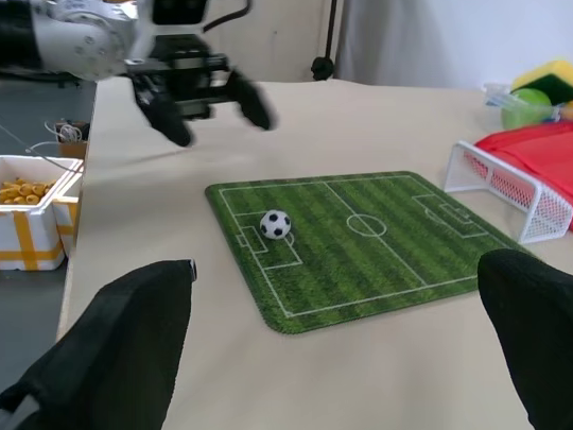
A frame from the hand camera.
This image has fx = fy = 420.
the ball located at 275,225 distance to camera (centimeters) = 32
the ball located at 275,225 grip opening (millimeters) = 24
